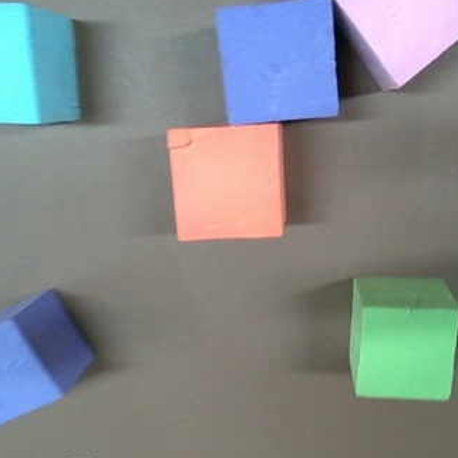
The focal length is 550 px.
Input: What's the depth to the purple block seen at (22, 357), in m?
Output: Roughly 0.340 meters from the viewpoint.
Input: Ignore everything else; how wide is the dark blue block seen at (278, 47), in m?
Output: About 0.057 meters.
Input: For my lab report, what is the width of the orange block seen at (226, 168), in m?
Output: It's about 0.060 meters across.
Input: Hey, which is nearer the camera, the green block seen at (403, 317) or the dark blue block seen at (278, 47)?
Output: The dark blue block is closest.
